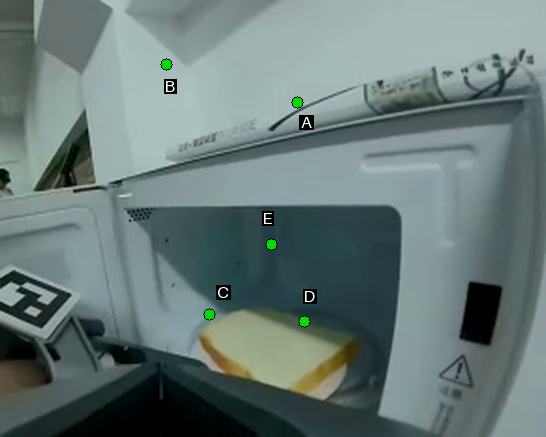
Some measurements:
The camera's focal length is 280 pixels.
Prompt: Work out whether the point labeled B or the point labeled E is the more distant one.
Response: the point labeled B

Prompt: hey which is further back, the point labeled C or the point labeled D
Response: the point labeled C

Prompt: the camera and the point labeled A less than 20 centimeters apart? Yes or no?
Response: no

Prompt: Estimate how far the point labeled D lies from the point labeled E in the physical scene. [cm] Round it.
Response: 21 centimeters

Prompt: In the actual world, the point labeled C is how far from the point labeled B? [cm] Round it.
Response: 64 centimeters

